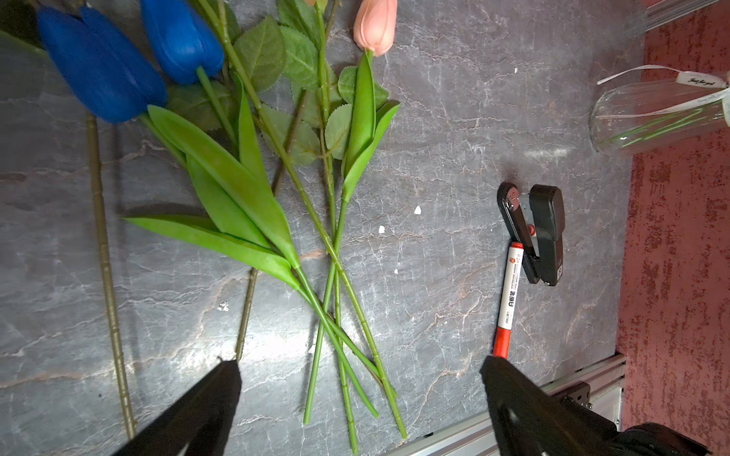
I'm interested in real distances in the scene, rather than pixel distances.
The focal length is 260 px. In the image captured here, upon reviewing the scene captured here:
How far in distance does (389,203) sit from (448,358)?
189 millimetres

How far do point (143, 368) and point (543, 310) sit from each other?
1.612ft

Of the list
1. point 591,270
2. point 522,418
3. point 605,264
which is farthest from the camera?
point 605,264

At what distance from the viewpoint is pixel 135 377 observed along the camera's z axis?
0.528 ft

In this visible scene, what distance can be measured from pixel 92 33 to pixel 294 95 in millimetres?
111

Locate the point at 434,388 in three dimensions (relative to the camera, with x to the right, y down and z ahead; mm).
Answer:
(83, 173, 292)

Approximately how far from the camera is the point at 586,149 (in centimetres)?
45.2

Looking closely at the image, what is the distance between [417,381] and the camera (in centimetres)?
28.0

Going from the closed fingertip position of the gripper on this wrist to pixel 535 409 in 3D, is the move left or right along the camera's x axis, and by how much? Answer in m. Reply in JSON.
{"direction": "right", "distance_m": 0.047}

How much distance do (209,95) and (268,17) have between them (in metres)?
0.07

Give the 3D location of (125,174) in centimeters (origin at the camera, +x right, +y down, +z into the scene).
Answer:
(-14.3, -2.9, 15.5)

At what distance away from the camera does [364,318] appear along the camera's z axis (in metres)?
0.22

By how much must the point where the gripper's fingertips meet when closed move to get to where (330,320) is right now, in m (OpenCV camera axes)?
(-0.026, 0.021, 0.113)

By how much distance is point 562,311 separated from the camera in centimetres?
43.7

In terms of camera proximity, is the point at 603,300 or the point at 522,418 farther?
the point at 603,300

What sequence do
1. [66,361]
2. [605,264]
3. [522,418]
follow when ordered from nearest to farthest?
[522,418] → [66,361] → [605,264]

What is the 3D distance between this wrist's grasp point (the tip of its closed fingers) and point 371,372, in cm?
17.3

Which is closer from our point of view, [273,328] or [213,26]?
[213,26]

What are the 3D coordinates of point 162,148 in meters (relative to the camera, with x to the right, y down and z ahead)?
(-0.127, -0.047, 0.163)

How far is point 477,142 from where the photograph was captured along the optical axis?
0.31m

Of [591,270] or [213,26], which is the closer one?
[213,26]

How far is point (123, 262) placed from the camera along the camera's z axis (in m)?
0.16

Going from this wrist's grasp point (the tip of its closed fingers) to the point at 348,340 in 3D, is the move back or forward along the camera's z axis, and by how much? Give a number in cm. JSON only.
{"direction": "forward", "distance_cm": 12.6}

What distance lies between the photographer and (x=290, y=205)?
20.5cm

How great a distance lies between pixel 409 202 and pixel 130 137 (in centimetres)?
21.9

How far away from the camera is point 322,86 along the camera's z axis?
0.652 feet

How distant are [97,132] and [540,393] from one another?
23.7 centimetres
